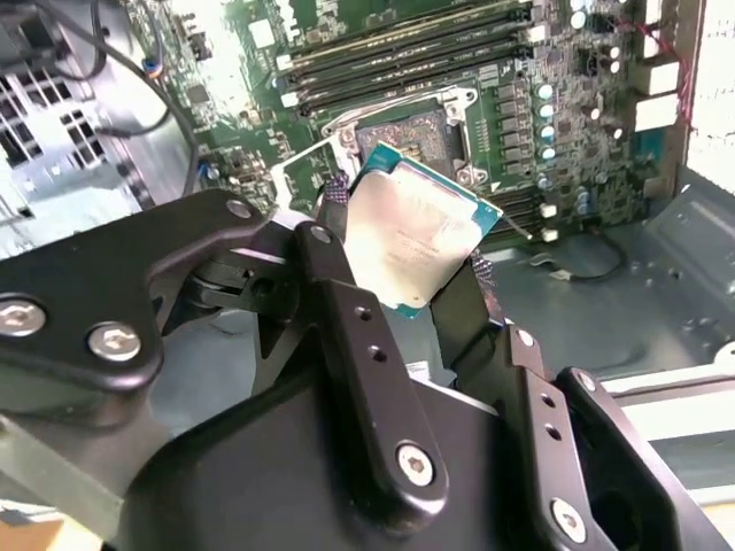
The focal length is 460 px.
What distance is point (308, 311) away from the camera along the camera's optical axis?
3.59 inches

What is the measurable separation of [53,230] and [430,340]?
0.755ft

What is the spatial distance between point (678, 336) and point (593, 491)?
0.613 feet

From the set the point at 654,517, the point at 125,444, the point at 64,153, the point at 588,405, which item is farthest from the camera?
the point at 64,153

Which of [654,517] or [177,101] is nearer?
[654,517]

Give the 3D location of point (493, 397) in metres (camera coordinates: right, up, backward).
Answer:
(0.029, -0.028, -0.102)

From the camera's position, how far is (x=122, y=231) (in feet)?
0.26

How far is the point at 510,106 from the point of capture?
0.29m

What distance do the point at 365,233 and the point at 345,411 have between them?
0.268ft

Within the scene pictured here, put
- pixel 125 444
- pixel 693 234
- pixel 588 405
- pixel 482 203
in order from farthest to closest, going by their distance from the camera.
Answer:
pixel 693 234 > pixel 482 203 > pixel 588 405 > pixel 125 444

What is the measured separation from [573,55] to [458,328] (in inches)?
8.85

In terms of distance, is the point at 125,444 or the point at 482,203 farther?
the point at 482,203

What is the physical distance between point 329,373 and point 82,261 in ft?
0.14

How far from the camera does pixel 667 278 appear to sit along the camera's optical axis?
26.4cm

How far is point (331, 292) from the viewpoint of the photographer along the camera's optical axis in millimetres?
87

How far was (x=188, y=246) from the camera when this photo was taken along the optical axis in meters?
0.09

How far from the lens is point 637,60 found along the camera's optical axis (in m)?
0.27

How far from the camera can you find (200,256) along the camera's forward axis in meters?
0.09

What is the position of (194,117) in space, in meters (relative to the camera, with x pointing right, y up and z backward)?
(-0.113, 0.103, -0.300)

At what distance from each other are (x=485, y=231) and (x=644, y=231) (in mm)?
200

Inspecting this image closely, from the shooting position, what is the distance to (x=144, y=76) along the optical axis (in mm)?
276

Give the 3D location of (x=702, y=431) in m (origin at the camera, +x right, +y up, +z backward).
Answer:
(0.171, -0.080, -0.229)

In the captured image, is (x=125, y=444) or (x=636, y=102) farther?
(x=636, y=102)
